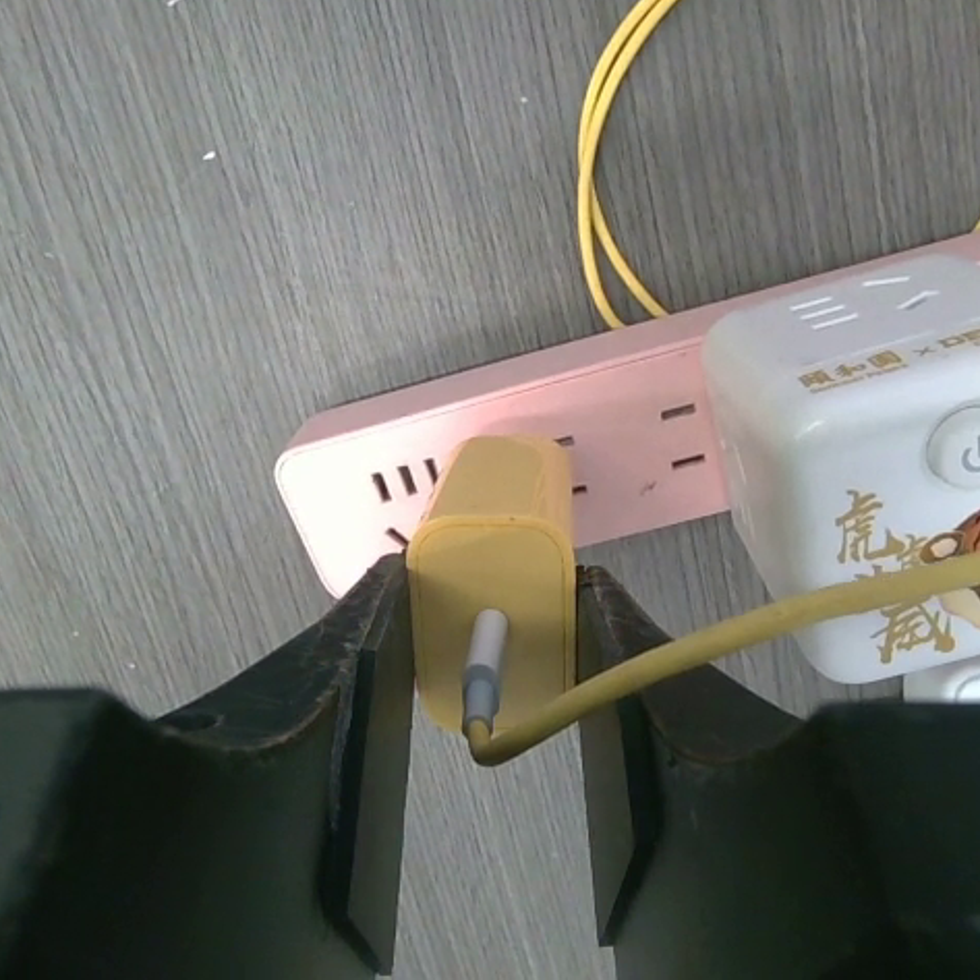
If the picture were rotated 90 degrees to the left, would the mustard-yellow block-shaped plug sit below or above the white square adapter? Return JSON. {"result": "below"}
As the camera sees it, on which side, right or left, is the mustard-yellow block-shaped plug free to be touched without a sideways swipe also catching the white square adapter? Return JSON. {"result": "left"}
